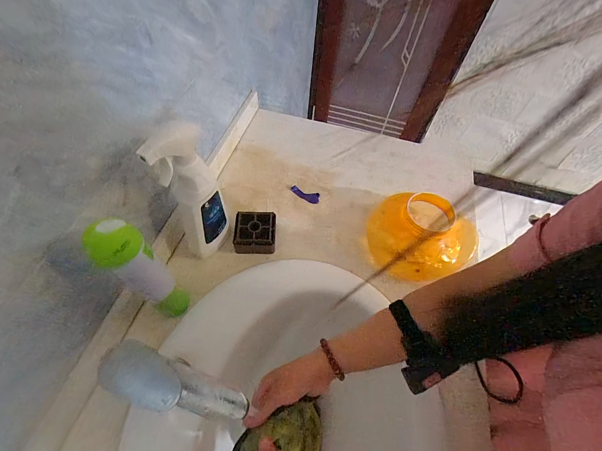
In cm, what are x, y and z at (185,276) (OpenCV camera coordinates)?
(-21.1, 9.3, 52.1)

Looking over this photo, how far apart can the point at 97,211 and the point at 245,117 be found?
0.496 m

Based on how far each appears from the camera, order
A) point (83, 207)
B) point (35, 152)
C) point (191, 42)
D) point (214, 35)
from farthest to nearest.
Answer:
point (214, 35) → point (191, 42) → point (83, 207) → point (35, 152)

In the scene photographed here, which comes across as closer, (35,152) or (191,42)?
(35,152)

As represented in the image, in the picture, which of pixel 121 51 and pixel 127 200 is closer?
pixel 121 51

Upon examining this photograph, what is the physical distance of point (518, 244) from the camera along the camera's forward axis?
31.0 cm

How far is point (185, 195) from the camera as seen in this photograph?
43.7 centimetres

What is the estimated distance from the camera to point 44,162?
289 millimetres

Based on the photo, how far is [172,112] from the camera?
0.465 m

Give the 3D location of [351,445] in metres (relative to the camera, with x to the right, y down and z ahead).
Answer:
(0.083, 0.360, 0.467)

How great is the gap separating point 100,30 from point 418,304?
48.9 cm

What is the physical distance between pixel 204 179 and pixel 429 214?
0.461 metres

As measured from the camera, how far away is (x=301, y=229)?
60.6cm

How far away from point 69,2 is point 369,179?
0.589m

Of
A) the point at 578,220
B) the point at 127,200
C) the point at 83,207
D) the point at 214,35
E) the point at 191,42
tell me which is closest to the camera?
the point at 578,220

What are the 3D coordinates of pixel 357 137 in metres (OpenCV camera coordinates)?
(0.164, -0.255, 0.828)

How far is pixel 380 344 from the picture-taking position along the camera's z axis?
374 mm

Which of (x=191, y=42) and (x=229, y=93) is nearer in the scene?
(x=191, y=42)

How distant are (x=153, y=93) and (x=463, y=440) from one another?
27.43 inches

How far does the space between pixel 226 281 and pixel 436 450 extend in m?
0.430

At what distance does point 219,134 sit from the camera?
65.7 centimetres

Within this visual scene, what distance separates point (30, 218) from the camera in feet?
0.926

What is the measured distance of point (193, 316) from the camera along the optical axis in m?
0.499
